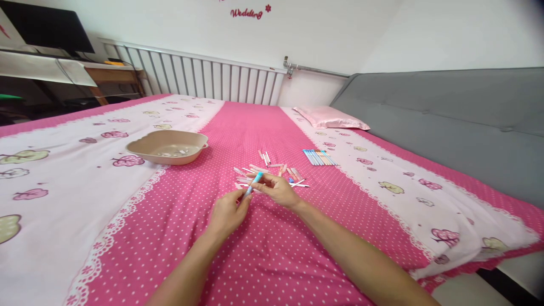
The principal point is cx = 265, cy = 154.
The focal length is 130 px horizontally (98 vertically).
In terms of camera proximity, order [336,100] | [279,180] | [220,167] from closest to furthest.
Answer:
[279,180] < [220,167] < [336,100]

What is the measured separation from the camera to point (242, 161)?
1.784 feet

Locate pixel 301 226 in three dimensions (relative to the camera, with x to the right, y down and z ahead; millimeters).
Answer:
(86, 226, 317)

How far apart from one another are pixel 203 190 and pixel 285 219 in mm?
240

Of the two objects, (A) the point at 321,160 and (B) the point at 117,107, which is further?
(B) the point at 117,107

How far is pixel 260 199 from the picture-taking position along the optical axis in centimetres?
37.3

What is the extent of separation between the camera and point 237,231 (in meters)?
0.29

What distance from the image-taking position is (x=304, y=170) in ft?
1.76

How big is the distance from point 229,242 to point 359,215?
34.9 centimetres

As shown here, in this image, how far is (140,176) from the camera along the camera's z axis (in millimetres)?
396

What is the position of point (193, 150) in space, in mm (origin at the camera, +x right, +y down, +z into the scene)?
(-296, -25, 553)

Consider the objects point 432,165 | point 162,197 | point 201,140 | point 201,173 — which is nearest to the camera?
point 162,197

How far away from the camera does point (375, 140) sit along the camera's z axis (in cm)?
100.5

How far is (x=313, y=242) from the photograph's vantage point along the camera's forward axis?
0.963 feet

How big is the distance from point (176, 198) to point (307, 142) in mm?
719

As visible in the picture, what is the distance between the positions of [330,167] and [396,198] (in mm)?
248

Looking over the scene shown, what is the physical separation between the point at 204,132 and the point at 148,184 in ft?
1.48

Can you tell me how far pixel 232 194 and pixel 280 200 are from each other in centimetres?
9.7

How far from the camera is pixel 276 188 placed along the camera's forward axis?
28.2 centimetres

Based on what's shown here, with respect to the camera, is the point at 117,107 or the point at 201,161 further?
the point at 117,107

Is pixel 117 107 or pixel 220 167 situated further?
pixel 117 107

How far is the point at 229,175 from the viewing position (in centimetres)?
45.6

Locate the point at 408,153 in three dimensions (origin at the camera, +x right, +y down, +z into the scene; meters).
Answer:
(0.900, -0.011, 0.839)
